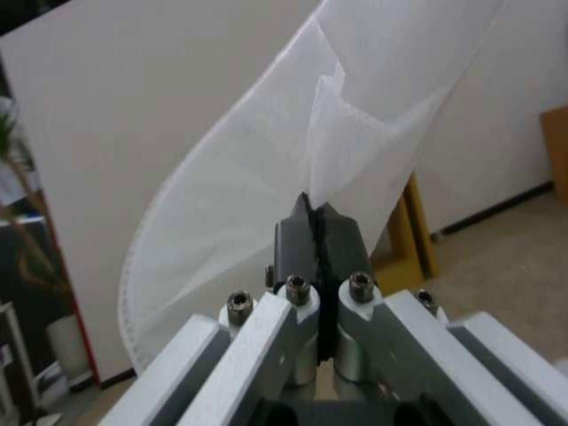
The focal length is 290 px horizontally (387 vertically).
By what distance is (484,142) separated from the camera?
2031 millimetres

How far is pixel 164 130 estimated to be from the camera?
1922 millimetres

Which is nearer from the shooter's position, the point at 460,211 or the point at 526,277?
the point at 526,277

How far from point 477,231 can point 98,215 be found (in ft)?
8.358

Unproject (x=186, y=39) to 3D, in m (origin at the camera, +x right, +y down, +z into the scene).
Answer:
(-0.643, -0.852, 1.886)

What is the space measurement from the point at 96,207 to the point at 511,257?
8.165 ft

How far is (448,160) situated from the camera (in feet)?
6.749

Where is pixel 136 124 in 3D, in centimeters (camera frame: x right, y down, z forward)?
(-99.6, -44.4, 192.9)

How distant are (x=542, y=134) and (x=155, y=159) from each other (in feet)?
8.753

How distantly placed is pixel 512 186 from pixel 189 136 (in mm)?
2255

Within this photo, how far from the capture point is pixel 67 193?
192.7cm

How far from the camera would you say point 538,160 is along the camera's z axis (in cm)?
199.8

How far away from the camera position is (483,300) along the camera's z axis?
1.249 metres

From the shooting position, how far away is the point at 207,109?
6.178 feet

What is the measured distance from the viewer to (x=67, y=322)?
6.881 ft

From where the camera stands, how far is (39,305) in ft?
7.000

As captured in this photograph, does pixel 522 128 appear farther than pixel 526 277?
Yes

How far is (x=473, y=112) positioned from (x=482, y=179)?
366 millimetres

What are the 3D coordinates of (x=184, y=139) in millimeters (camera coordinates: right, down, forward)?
(-663, -361, 1903)

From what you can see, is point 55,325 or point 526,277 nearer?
point 526,277

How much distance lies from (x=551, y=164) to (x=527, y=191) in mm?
243
